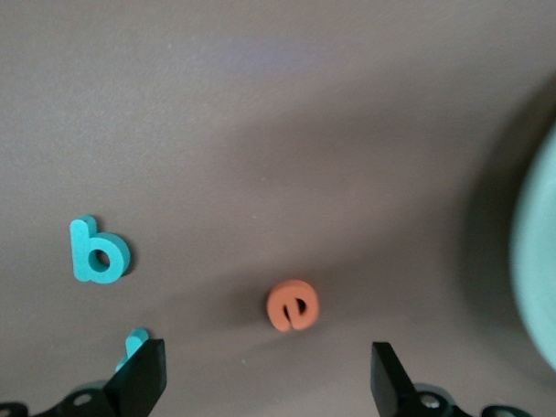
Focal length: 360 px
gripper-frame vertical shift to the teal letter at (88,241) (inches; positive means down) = -2
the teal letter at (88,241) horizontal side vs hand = left
